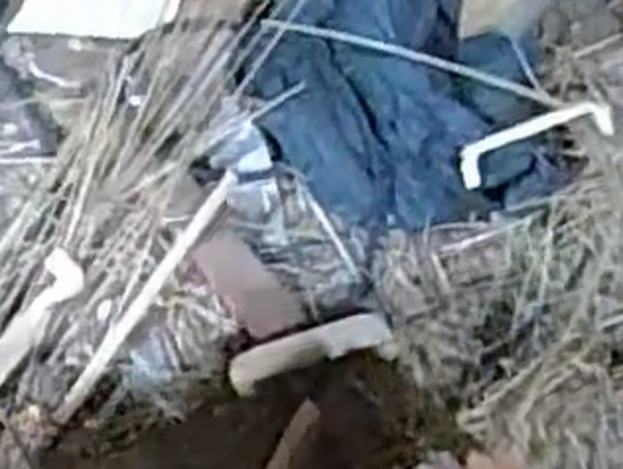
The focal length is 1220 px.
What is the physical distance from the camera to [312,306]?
74.0cm

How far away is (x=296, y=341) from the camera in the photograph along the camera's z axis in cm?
70.3

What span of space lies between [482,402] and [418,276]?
4.14 inches

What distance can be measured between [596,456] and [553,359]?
57 mm

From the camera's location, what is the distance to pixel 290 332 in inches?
28.15

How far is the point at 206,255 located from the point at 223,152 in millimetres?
78

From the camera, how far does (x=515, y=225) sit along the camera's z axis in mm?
760

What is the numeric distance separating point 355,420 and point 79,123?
0.264 meters

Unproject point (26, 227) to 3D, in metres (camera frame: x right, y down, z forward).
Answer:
(-0.174, -0.004, 0.749)

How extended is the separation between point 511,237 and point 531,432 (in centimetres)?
14.5

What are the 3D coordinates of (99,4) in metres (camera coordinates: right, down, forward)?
(-0.144, -0.157, 0.830)

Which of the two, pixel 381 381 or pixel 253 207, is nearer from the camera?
pixel 381 381

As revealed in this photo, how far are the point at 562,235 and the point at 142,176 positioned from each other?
26.2cm

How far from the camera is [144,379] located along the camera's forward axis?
0.710m

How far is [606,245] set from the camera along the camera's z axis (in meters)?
0.717

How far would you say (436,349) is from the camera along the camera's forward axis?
720 mm

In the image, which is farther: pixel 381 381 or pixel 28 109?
pixel 28 109

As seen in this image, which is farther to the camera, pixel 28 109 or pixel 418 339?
pixel 28 109

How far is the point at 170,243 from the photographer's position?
744 millimetres

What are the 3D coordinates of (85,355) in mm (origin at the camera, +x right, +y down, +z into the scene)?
(-136, 73, 740)

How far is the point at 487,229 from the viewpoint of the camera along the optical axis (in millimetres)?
763
